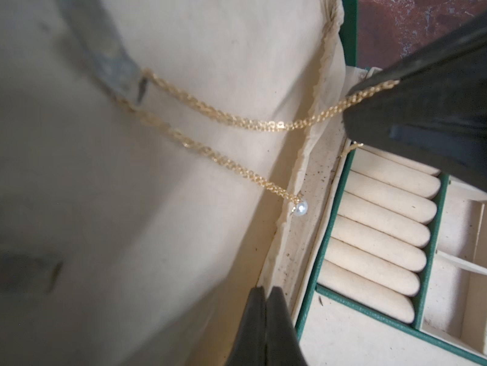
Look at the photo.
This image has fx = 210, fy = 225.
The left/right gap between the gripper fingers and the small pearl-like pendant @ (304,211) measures 2.6cm to the right.
